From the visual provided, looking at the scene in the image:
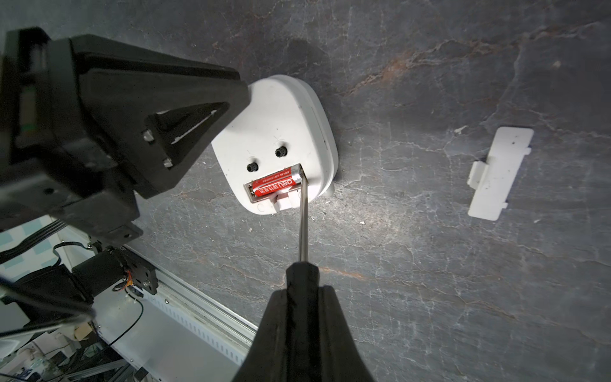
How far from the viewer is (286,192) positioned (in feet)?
0.563

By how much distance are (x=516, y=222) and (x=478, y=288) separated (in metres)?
0.058

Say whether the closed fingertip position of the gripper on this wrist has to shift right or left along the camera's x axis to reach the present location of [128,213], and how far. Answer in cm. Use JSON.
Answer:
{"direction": "left", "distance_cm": 8.7}

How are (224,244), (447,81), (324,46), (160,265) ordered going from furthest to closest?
(160,265) → (224,244) → (324,46) → (447,81)

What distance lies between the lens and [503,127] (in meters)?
0.127

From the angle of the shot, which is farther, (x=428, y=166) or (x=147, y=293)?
(x=147, y=293)

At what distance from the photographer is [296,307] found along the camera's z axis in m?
0.070

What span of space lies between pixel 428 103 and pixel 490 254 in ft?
0.364

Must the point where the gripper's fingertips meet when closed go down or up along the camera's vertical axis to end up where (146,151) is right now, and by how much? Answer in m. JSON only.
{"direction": "up", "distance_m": 0.067}

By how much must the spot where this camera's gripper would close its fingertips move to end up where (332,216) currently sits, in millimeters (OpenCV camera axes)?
(28, -24, 103)

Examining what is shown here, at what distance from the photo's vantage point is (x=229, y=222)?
26.2cm

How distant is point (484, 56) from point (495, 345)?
206 mm

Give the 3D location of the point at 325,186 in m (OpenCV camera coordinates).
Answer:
(0.019, 0.001, 0.165)

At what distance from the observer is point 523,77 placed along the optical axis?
4.63 inches

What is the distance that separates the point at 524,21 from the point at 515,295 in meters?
0.166

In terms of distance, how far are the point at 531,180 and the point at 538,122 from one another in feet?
0.108

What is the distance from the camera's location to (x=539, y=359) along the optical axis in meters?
0.164

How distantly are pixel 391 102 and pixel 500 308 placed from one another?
6.63 inches

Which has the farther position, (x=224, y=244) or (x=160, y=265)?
(x=160, y=265)

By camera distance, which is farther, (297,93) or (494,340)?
(494,340)

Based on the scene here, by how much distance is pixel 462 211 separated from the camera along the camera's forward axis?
0.152 meters

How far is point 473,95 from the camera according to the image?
0.129m

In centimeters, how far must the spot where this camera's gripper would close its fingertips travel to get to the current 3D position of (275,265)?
16.6

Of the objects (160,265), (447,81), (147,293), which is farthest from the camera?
(147,293)

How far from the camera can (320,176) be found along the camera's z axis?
15.8 cm

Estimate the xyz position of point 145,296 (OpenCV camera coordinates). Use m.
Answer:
(-0.331, 0.222, 0.456)

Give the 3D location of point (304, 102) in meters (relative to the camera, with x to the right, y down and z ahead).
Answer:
(0.002, -0.054, 0.149)
